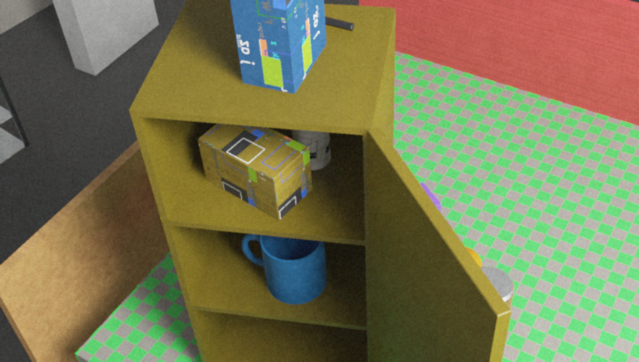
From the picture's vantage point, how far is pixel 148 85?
93.0cm

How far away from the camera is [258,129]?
3.385ft

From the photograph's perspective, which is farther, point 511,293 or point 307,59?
point 511,293

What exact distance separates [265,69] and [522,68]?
38.43 inches

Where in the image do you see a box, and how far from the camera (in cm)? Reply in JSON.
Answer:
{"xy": [257, 166], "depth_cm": 98.4}

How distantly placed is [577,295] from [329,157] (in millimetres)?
563

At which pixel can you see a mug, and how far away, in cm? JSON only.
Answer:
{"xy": [290, 274], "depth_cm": 110.5}

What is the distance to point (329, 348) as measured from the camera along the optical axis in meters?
1.32

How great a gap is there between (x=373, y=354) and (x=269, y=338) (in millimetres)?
243

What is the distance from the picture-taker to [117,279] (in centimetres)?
160.1

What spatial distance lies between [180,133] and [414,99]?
822 mm

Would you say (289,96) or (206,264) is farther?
(206,264)

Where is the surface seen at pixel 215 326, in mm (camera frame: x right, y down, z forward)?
(-167, 236, 1296)

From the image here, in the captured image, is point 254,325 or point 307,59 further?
point 254,325

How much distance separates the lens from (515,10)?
64.69 inches

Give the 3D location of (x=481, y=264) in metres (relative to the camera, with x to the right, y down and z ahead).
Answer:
(0.277, 0.143, 1.377)

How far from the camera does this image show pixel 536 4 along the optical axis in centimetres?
160.9

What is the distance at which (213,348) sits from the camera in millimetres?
1295

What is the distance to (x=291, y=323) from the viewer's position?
4.444 feet
